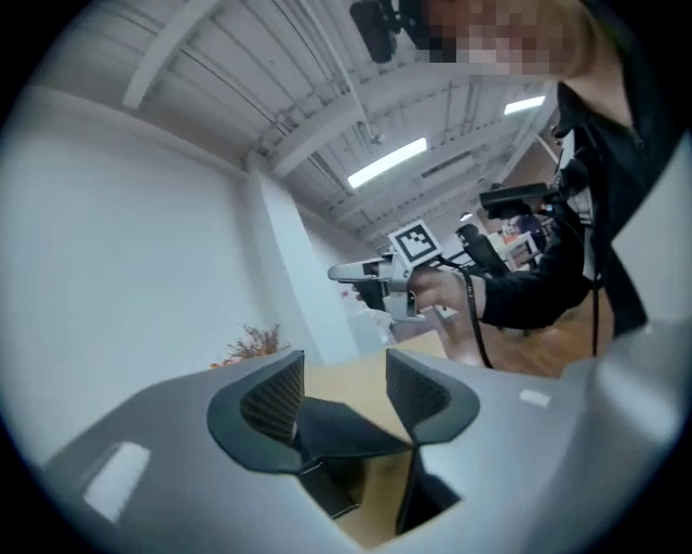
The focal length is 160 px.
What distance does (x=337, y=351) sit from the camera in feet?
4.130

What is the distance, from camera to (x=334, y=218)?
338.1 cm

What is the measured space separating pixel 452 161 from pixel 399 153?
224.2 cm

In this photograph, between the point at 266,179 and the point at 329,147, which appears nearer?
the point at 266,179

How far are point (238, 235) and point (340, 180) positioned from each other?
2281 mm

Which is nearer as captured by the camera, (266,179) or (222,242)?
(222,242)

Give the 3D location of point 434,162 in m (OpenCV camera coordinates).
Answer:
(1.784, -2.277, 2.688)

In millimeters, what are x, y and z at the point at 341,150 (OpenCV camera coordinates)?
(-78, -1929, 2176)

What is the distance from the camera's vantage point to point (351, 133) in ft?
6.345

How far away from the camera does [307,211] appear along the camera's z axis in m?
2.489

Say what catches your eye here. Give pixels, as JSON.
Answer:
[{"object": "box", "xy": [336, 434]}]

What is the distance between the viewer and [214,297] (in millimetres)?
831

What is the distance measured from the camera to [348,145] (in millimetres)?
2129

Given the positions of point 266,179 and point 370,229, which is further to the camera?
point 370,229

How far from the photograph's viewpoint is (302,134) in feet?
4.928

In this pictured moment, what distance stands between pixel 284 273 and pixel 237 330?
1.722 ft

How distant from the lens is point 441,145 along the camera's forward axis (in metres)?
2.597

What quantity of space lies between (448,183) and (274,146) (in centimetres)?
429.8
